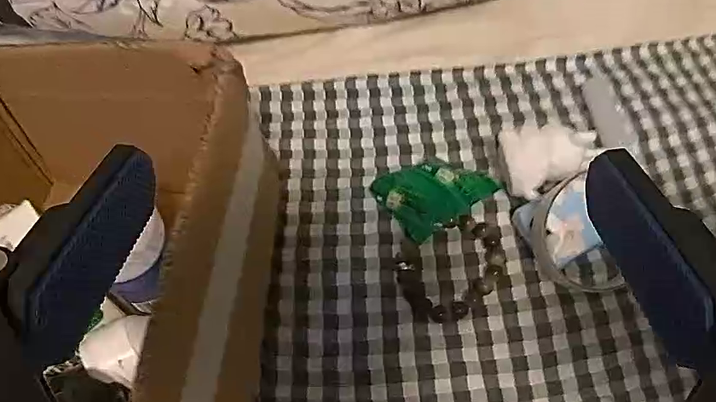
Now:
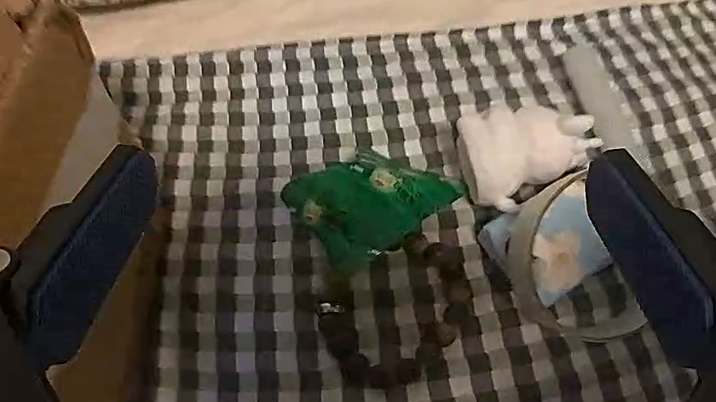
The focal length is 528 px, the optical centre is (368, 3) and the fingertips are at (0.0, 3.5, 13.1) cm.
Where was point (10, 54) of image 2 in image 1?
[189, 95]
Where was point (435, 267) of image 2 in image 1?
[481, 239]
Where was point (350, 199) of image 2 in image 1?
[421, 190]
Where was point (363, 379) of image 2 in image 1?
[427, 316]
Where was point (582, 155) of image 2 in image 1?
[590, 160]
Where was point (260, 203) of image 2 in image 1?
[353, 195]
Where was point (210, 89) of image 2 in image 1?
[311, 110]
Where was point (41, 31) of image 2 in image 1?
[226, 79]
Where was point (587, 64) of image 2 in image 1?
[601, 91]
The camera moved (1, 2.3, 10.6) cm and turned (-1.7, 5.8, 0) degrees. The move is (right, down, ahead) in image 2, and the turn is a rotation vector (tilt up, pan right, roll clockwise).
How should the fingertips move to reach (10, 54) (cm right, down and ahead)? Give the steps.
Same point in image 1: (189, 95)
Lens distortion: too large to triangulate
Depth by eye ≈ 18.5 cm
Right of the camera ≈ -15.1 cm
Down from the camera ≈ 2.2 cm
Offset = (right, down, depth) - fingertips = (-15.1, 2.2, 18.5) - (0.0, 3.5, 13.1) = (-15.1, -1.3, 5.4) cm
Would the fingertips close on that exact spot? no
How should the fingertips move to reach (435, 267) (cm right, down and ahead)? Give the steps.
Same point in image 1: (481, 239)
Lens distortion: too large to triangulate
Depth by eye ≈ 23.5 cm
Right of the camera ≈ 3.3 cm
Down from the camera ≈ 13.0 cm
Offset = (right, down, depth) - fingertips = (3.3, 13.0, 23.5) - (0.0, 3.5, 13.1) = (3.3, 9.5, 10.4) cm
Would the fingertips close on that exact spot? no
